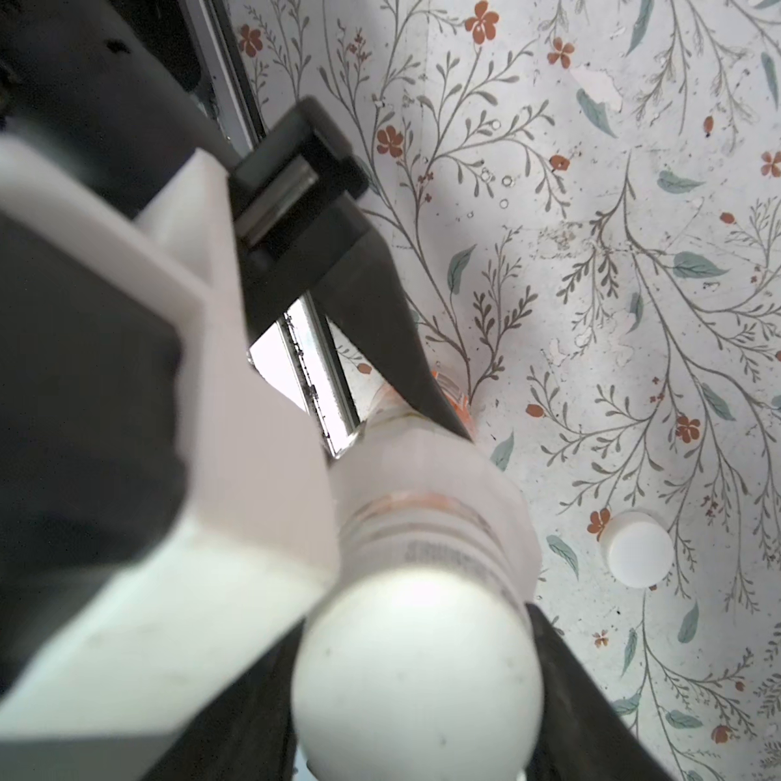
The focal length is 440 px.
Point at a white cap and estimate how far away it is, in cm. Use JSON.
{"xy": [636, 541], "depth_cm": 25.8}
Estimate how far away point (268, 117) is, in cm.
24.7
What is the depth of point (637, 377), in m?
0.26
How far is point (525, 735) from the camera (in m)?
0.07
